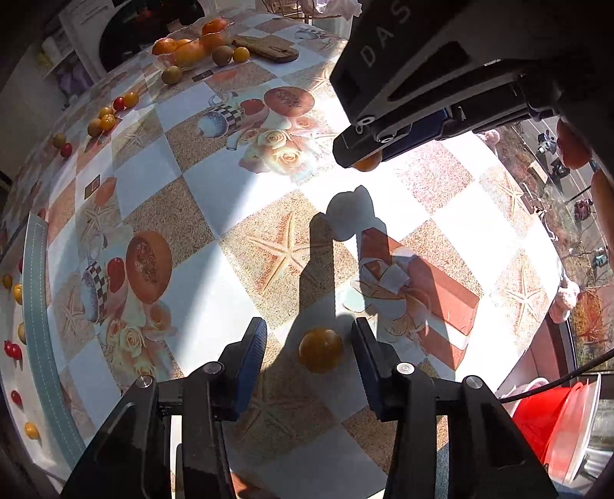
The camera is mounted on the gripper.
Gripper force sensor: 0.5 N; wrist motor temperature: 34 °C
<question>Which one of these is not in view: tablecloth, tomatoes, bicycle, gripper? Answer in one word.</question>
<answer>Bicycle</answer>
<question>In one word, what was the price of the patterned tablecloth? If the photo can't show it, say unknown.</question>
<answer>Unknown</answer>
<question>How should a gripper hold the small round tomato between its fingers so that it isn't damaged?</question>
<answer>Gently, with a light squeeze</answer>
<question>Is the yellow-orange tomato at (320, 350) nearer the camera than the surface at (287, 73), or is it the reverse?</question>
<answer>yellow-orange tomato at (320, 350)</answer>
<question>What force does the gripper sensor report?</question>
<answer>The gripper force sensor reports 0.5 N.</answer>
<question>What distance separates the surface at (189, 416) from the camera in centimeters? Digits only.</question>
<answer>5.1</answer>
